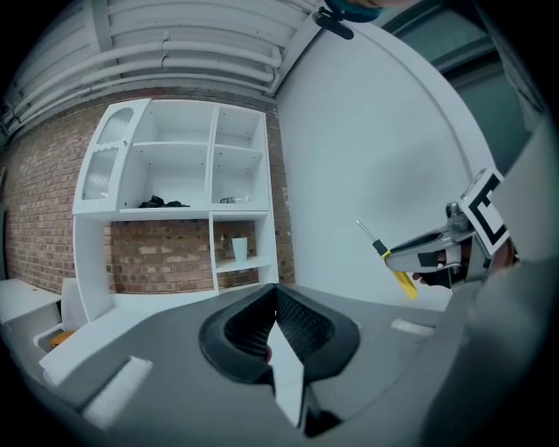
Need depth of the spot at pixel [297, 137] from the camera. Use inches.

38.0 in

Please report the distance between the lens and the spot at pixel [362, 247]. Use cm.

58.7 cm

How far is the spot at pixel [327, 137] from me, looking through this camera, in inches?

28.4 in

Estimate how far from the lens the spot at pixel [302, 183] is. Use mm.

947 mm

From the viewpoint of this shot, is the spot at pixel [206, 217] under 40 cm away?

no

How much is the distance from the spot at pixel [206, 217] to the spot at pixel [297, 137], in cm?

91.7 cm

